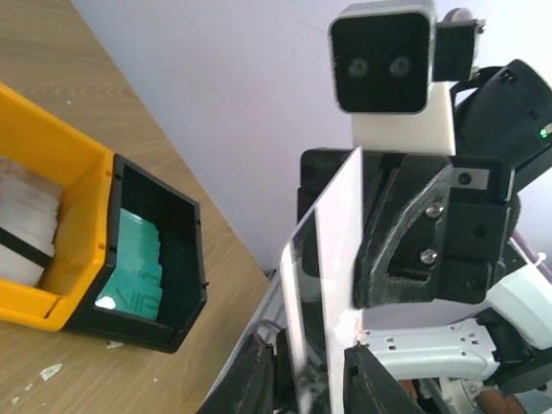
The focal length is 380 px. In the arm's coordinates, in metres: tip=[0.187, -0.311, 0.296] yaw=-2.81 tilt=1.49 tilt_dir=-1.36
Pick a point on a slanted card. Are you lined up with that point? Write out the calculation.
Slanted card: pixel (331, 259)
Where the gripper would land, going straight down: (308, 368)
Gap right in the image ≈ -0.019 m (as if seen from straight overhead; perspective puts the point's pixel right of the landing spot)
Gap up in the image ≈ 0.011 m
Image right, in the arm's axes = (cos(yaw), sin(yaw)) = (cos(-2.81), sin(-2.81)) = (-0.946, -0.326)
Image up, in the arm's axes = (-sin(yaw), cos(yaw)) = (0.326, -0.946)
Move = gap right × image right + gap up × image up = -0.019 × (-0.946, -0.326) + 0.011 × (0.326, -0.946) = (0.022, -0.004) m
Goal = tip + move = (0.187, -0.311) + (0.022, -0.004) = (0.209, -0.315) m
Distance to move = √(0.022² + (-0.004)²) = 0.022 m
Lined up (within 0.02 m)? 0.022 ≥ 0.02, so no
